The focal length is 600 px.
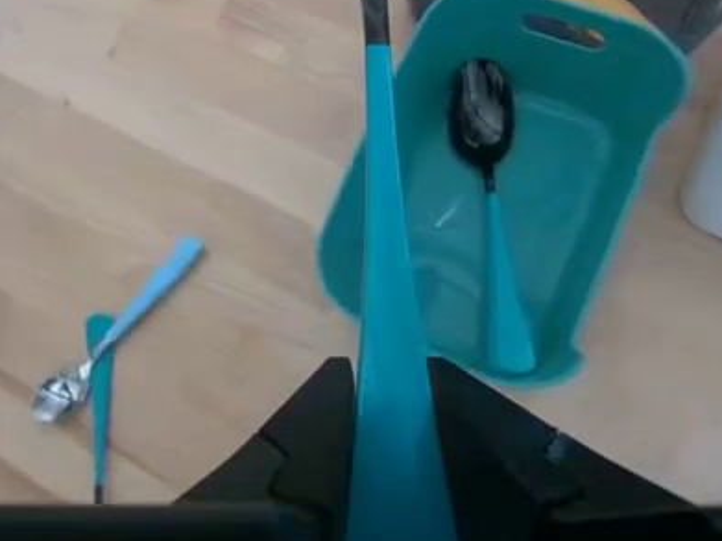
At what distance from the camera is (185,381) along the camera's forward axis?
0.383 m

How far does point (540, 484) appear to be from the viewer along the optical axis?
6.3 centimetres

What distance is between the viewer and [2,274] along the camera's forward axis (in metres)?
0.413

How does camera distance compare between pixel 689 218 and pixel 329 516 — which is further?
pixel 689 218

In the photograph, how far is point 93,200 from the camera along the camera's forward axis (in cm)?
42.0

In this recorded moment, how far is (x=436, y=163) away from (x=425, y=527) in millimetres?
336

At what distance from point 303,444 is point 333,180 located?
346 mm

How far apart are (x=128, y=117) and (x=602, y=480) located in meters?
0.439

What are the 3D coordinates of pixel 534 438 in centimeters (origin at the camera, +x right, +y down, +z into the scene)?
(2.1, 2.0, 7.4)

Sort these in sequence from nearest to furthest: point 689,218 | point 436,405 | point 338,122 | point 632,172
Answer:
point 436,405 → point 632,172 → point 689,218 → point 338,122

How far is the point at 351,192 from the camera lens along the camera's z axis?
329mm

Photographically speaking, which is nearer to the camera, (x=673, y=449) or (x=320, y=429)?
(x=320, y=429)

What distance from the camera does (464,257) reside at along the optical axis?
15.05 inches

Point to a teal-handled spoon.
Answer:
(379, 165)

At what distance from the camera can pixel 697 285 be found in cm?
36.9

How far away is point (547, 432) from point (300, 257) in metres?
0.327

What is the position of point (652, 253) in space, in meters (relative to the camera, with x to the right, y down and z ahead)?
(0.177, -0.010, 0.375)

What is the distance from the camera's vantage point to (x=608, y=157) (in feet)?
1.260
